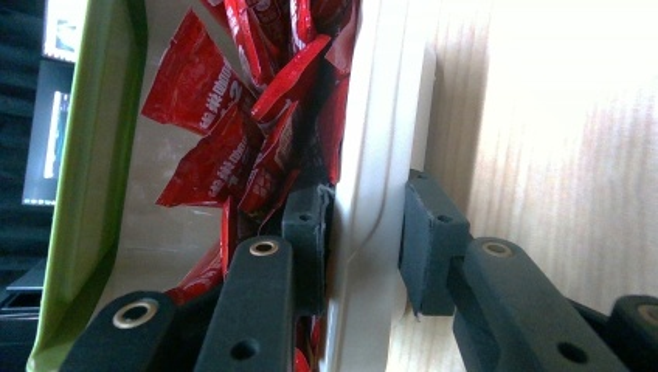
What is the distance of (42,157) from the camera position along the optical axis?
1.715 meters

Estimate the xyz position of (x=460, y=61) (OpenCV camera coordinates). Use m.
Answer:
(0.054, -0.052, 0.138)

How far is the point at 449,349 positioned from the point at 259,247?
76 mm

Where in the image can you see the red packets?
[233,117]

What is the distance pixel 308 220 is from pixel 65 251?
0.087 metres

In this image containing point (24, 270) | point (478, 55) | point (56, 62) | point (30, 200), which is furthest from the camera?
point (56, 62)

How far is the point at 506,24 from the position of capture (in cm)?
12.0

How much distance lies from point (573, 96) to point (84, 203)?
0.515 ft

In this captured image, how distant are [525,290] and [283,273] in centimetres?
4.4

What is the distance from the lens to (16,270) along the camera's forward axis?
1.526m

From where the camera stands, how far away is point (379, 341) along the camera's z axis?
8.9cm

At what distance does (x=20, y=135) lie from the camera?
1711 millimetres

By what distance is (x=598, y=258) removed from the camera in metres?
0.088

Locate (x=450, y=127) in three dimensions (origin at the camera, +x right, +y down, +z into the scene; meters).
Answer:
(0.050, -0.024, 0.138)

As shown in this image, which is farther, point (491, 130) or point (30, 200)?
point (30, 200)

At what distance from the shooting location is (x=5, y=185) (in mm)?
1625

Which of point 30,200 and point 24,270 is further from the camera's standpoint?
point 30,200

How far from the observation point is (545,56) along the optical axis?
0.106m
